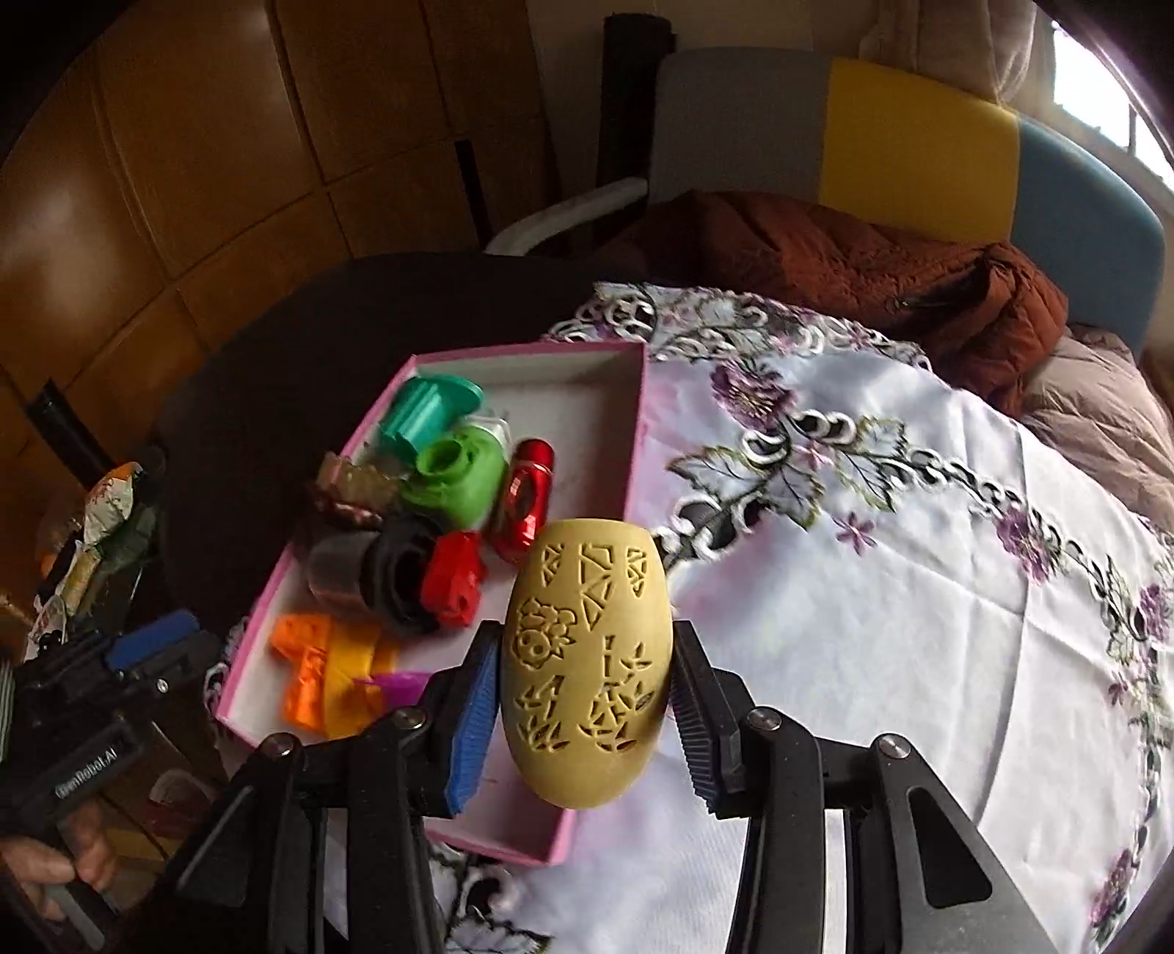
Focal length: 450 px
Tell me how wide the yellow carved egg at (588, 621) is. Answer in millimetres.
41
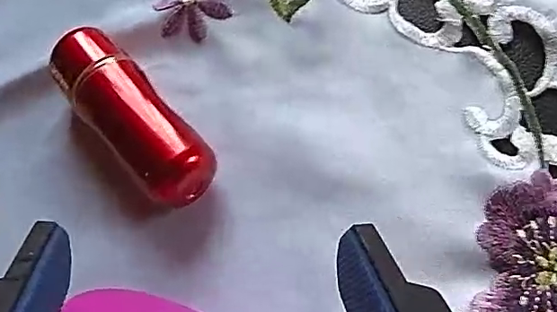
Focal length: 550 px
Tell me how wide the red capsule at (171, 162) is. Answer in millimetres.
22
